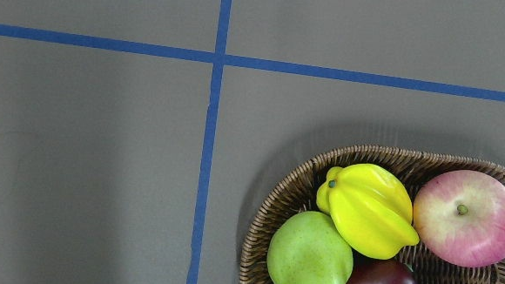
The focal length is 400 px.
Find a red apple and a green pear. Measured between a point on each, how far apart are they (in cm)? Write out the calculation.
Red apple: at (459, 206), depth ≈ 34.0 cm
Green pear: at (310, 263), depth ≈ 32.2 cm
Offset across the image ≈ 13.6 cm
Depth offset = 34.0 − 32.2 = 1.8 cm
Total distance = √(offset across the image² + depth offset²) = √(13.6² + 1.8²) = 13.7 cm
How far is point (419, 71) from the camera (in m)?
0.408
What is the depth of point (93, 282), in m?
0.371
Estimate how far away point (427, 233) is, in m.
0.350
